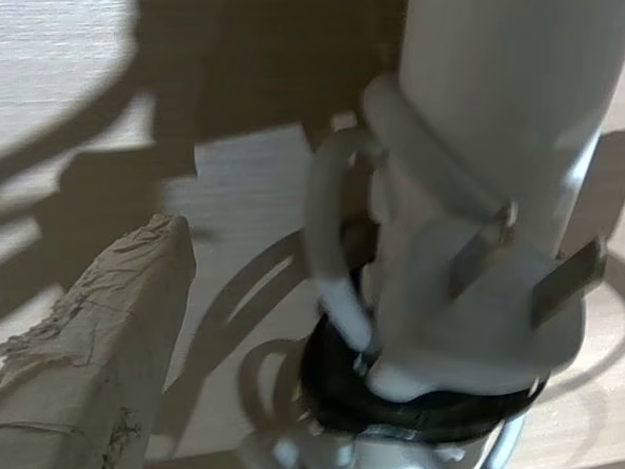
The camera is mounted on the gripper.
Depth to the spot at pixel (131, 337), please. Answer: Roughly 9.8 centimeters
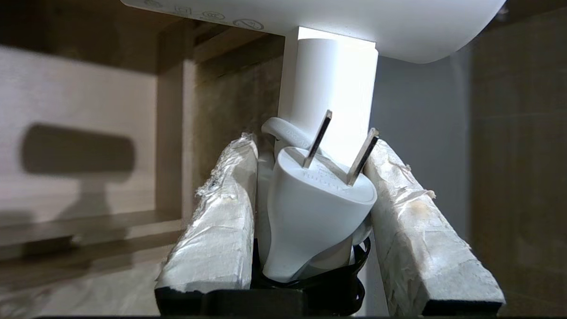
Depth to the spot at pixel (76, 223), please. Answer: Roughly 48.4 centimeters
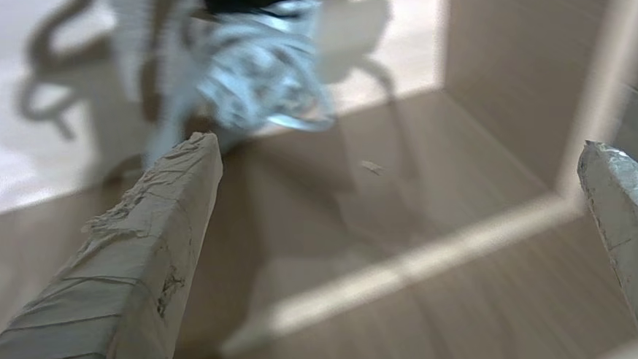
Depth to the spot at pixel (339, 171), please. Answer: Roughly 25.8 centimeters
